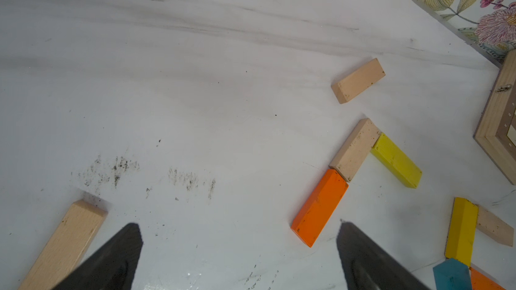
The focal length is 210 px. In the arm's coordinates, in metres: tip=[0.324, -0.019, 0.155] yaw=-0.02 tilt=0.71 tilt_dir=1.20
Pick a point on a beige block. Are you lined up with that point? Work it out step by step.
Beige block: pixel (348, 159)
Where the gripper would land if lowered straight down: (204, 191)
Gap right in the picture ~ 0.184 m
Gap up in the picture ~ 0.033 m
Picture right, in the arm's axes = (cos(yaw), sin(yaw)) = (cos(-0.02), sin(-0.02)) = (1.000, -0.020)
Picture up, in the arm's axes = (-sin(yaw), cos(yaw)) = (0.020, 1.000)
Move = gap right * picture right + gap up * picture up = 0.184 * (1.000, -0.020) + 0.033 * (0.020, 1.000) = (0.185, 0.029) m
Goal = tip + move = (0.324, -0.019) + (0.185, 0.029) = (0.509, 0.010) m
Length of the move = sqrt(0.185**2 + 0.029**2) = 0.187 m
Lined up (within 0.02 m)? 0.187 >= 0.02, so no
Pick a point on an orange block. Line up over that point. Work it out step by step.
Orange block: pixel (320, 205)
Where the gripper would land if lowered straight down: (204, 191)
Gap right in the picture ~ 0.137 m
Gap up in the picture ~ -0.019 m
Picture right, in the arm's axes = (cos(yaw), sin(yaw)) = (cos(-0.02), sin(-0.02)) = (1.000, -0.020)
Picture up, in the arm's axes = (-sin(yaw), cos(yaw)) = (0.020, 1.000)
Move = gap right * picture right + gap up * picture up = 0.137 * (1.000, -0.020) + (-0.019) * (0.020, 1.000) = (0.137, -0.022) m
Goal = tip + move = (0.324, -0.019) + (0.137, -0.022) = (0.461, -0.041) m
Length of the move = sqrt(0.137**2 + (-0.022)**2) = 0.139 m
Lined up already (within 0.02 m)? 0.139 >= 0.02, so no
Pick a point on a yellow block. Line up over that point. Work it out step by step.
Yellow block: pixel (385, 150)
Where the gripper would land if lowered straight down: (204, 191)
Gap right in the picture ~ 0.249 m
Gap up in the picture ~ 0.043 m
Picture right, in the arm's axes = (cos(yaw), sin(yaw)) = (cos(-0.02), sin(-0.02)) = (1.000, -0.020)
Picture up, in the arm's axes = (-sin(yaw), cos(yaw)) = (0.020, 1.000)
Move = gap right * picture right + gap up * picture up = 0.249 * (1.000, -0.020) + 0.043 * (0.020, 1.000) = (0.250, 0.038) m
Goal = tip + move = (0.324, -0.019) + (0.250, 0.038) = (0.574, 0.019) m
Length of the move = sqrt(0.250**2 + 0.038**2) = 0.253 m
Lined up already (within 0.02 m)? 0.253 >= 0.02, so no
